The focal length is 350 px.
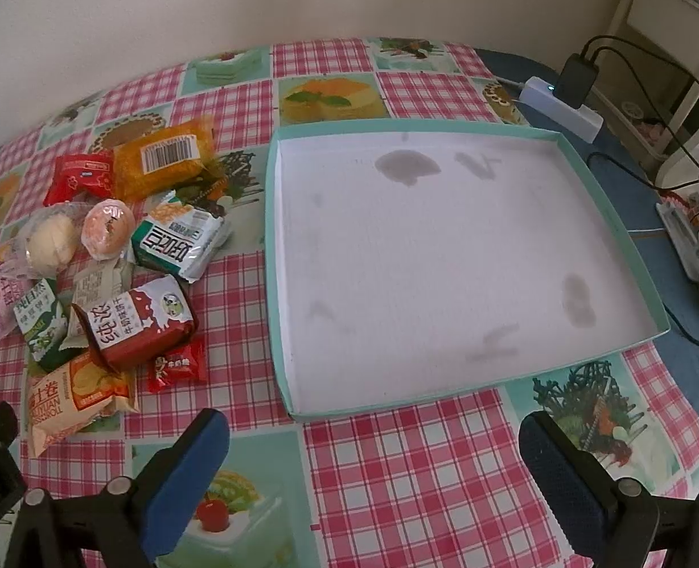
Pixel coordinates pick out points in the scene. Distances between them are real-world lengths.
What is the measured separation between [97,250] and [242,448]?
0.645 ft

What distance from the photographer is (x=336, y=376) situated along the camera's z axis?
0.207 m

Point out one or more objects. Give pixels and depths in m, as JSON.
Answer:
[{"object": "tray", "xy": [274, 272], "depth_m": 0.212}]

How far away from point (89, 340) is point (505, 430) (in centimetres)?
26.2

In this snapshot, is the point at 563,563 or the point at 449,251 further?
the point at 449,251

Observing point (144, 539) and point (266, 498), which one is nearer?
point (144, 539)

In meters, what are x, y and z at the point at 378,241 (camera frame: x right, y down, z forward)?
(0.021, -0.031, 0.257)

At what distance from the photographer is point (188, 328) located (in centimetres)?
19.9

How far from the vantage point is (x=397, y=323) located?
0.737ft

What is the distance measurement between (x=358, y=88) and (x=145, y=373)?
0.360m

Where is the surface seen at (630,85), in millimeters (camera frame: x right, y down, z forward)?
(553, -419, 448)

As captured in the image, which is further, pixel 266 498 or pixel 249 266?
pixel 249 266

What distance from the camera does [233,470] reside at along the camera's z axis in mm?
176

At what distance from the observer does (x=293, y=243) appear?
10.00 inches

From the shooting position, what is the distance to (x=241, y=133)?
1.061ft

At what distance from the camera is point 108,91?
36.6cm

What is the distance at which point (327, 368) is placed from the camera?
20.9cm

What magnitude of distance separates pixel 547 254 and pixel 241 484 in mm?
281
